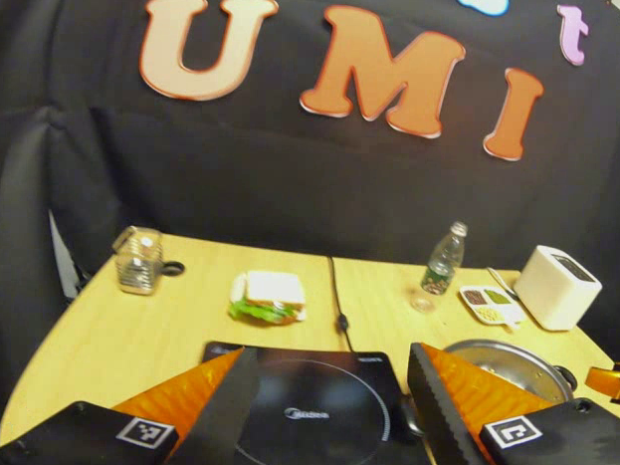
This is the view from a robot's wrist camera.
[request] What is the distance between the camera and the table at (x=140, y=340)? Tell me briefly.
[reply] Maybe 36.5 cm.
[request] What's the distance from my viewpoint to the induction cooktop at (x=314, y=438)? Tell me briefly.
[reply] Roughly 24.8 cm from the viewpoint.
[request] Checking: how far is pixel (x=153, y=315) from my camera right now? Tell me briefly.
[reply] Roughly 41.6 cm from the viewpoint.
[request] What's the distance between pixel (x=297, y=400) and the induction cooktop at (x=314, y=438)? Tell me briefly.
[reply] Somewhere around 5.4 cm.
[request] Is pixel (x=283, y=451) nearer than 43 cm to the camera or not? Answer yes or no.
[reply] yes
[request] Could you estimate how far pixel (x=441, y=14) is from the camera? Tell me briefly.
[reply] 51.9 cm, roughly.
